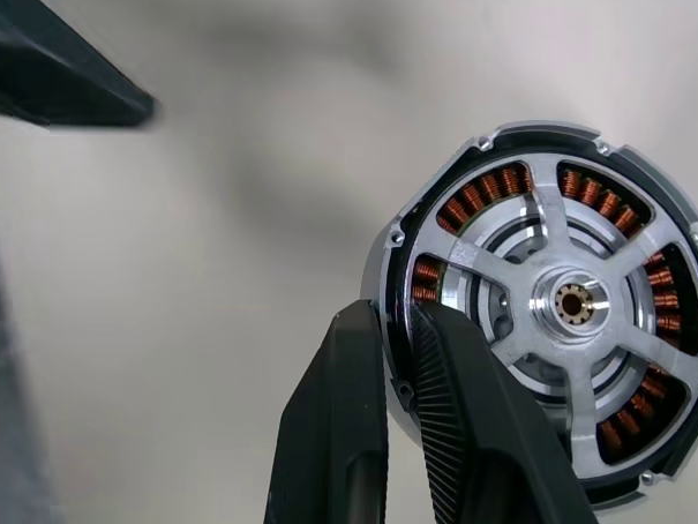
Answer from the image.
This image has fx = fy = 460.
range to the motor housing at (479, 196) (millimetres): 102
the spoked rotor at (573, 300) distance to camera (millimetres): 94
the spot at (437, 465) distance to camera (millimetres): 69
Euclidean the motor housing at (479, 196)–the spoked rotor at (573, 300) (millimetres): 29
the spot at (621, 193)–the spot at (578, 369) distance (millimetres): 41
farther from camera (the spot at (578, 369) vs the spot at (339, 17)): spot at (339, 17)
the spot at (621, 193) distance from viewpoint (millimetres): 102
